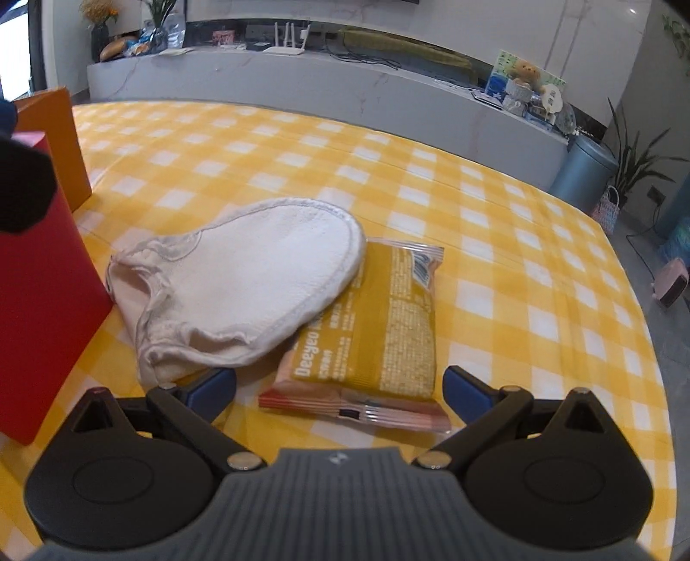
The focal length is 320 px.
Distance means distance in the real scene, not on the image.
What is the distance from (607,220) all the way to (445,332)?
64.70 inches

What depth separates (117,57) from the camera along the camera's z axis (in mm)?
1335

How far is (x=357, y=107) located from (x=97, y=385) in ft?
5.061

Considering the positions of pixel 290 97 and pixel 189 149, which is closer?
pixel 189 149

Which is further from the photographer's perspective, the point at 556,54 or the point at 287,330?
the point at 556,54

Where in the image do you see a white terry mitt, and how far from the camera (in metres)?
(242, 281), 0.169 metres

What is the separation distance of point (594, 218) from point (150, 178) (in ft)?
5.644

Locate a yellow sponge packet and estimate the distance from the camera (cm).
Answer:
(380, 328), 14.8 cm

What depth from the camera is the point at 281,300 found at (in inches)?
6.15

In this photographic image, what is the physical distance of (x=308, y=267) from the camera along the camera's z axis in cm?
16.7

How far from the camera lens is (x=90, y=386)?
0.426 ft

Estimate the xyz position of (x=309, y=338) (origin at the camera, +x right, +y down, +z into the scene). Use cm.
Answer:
(-1.4, 2.1, 14.3)

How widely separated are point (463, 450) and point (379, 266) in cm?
12.6

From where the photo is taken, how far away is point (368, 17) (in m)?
1.184

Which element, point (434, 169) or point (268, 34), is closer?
point (434, 169)

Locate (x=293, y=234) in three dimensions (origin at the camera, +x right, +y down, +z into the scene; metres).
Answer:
(-0.028, -0.034, 0.191)

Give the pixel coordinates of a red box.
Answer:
(39, 311)

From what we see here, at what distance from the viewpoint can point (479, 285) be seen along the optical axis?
0.732 feet

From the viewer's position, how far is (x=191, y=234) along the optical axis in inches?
7.81

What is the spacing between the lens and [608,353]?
7.85 inches

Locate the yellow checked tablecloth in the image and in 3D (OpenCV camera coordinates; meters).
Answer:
[496,225], at (0.150, -0.064, 0.282)
